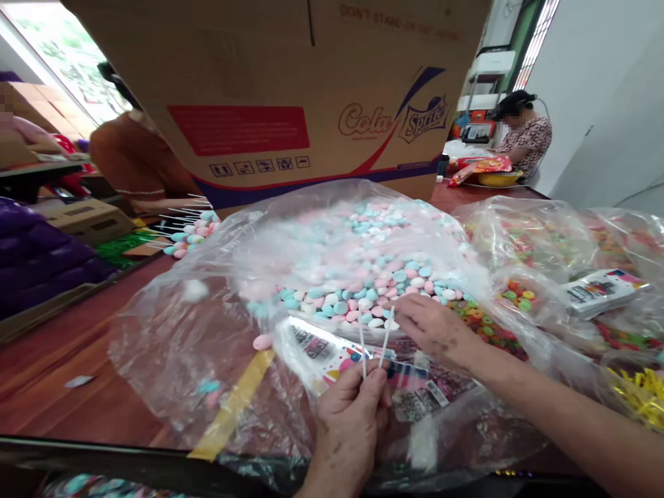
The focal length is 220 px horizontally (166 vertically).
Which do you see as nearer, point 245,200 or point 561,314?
point 561,314

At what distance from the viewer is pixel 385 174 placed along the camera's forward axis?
640 millimetres

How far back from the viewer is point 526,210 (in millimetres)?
385

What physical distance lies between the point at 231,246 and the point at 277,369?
9.35 inches

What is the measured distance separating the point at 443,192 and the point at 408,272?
0.778m

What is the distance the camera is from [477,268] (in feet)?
1.164

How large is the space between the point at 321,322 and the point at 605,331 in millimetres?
449

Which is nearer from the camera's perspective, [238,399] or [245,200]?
[238,399]

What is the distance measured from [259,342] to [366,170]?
571 millimetres

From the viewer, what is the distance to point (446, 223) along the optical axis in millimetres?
491

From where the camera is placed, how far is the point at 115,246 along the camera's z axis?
5.836ft

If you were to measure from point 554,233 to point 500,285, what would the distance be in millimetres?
237

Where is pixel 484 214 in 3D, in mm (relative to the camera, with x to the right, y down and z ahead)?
(304, -93, 377)

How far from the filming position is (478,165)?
903 mm

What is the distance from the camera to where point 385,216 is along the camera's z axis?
0.529 metres

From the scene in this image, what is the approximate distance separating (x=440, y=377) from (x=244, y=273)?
1.079 feet

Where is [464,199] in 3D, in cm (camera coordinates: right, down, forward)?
(55.9, -28.2, 82.0)

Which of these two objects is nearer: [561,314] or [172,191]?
[561,314]

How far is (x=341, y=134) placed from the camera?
505 mm

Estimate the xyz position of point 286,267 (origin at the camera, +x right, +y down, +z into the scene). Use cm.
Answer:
(-8.1, 4.7, 45.4)

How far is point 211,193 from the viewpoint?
0.525 metres

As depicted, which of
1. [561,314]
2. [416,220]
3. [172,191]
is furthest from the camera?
[172,191]

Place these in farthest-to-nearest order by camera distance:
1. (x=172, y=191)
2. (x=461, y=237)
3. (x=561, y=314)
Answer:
1. (x=172, y=191)
2. (x=461, y=237)
3. (x=561, y=314)
